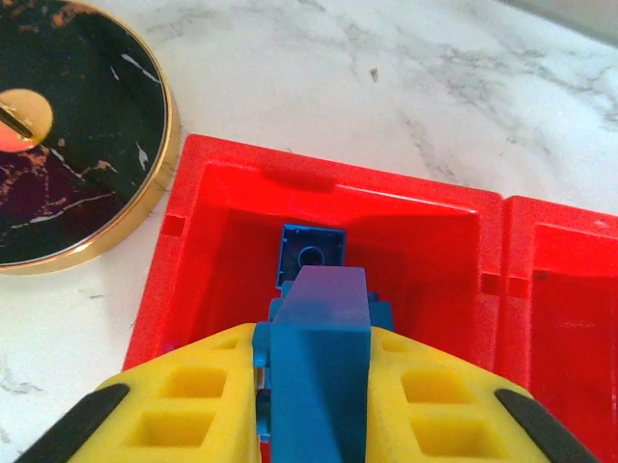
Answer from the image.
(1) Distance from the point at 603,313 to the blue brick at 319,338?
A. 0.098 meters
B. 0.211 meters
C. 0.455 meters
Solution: B
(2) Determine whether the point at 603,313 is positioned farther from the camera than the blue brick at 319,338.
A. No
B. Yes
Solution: B
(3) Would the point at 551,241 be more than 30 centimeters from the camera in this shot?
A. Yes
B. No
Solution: B
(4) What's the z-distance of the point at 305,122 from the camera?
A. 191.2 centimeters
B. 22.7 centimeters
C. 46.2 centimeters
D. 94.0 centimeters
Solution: B
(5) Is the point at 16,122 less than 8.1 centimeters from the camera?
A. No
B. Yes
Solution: A
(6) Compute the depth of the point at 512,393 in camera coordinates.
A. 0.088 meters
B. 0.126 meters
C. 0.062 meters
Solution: C
